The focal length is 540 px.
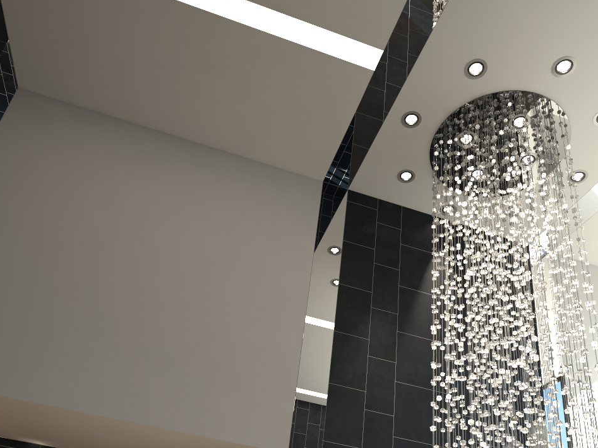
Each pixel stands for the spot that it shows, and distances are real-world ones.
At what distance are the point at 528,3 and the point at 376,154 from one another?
6.07 ft

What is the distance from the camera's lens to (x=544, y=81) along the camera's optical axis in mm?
5158

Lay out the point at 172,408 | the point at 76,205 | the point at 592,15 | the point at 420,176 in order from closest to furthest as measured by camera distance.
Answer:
the point at 172,408
the point at 592,15
the point at 76,205
the point at 420,176

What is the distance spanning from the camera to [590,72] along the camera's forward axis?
505 centimetres

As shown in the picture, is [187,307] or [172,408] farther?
[187,307]

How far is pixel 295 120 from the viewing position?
5780mm

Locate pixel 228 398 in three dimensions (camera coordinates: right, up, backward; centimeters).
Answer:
(-60, -146, -445)

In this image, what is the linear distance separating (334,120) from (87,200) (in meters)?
2.49

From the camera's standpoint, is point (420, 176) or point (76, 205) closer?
point (76, 205)

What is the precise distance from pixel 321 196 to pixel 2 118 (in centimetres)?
322

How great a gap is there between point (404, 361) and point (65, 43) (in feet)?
14.1

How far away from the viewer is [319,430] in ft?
14.7

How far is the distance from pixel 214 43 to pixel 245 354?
8.99ft

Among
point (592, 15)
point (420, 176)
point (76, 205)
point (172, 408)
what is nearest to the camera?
point (172, 408)

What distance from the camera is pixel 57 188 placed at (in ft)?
17.3

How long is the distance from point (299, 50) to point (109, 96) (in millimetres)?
1990

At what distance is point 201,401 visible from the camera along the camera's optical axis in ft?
14.3

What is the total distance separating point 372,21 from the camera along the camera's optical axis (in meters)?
4.97

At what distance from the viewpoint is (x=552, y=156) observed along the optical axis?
5.72m

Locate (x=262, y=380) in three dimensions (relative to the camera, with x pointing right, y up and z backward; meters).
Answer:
(-0.32, -1.36, -4.65)

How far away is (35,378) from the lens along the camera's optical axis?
162 inches

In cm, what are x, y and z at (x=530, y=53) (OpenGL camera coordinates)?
(192, 137, -499)
